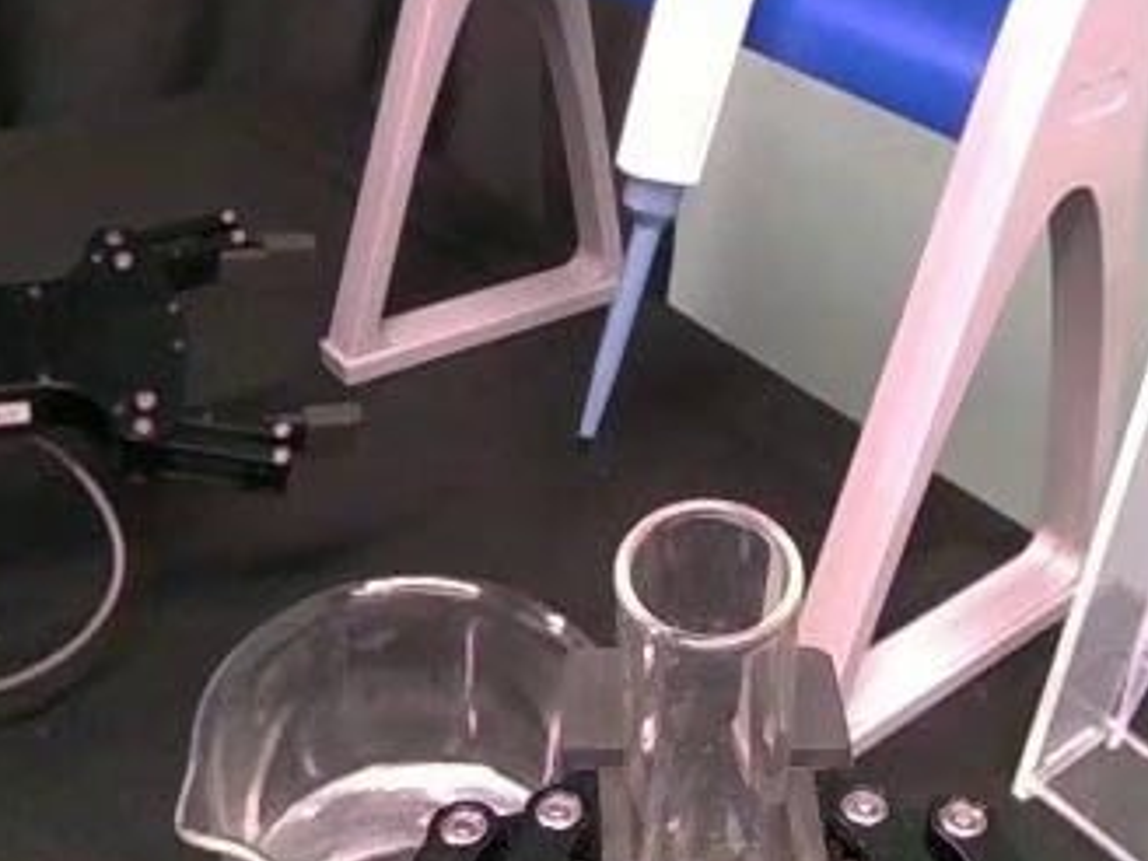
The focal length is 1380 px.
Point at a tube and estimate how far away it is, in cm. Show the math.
Position in the image: (708, 575)
Edge pixels: (628, 736), (789, 736)
Size in pixels = 789 - 628 = 161 px
Physical size: about 1.6 cm
Depth = focal length * physical size / size in pixels = 1380 * 1.6 / 161 = 13.7 cm
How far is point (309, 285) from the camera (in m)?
0.700
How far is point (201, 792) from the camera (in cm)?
28.9
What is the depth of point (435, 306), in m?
0.667
